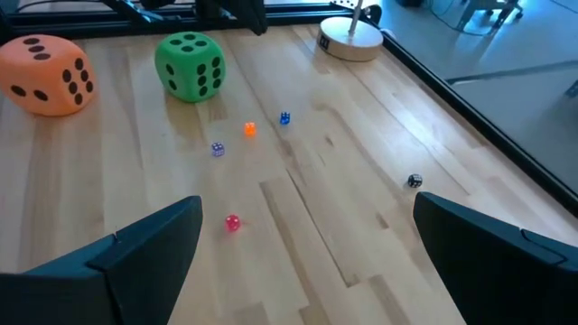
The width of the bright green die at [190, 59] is 101 mm.
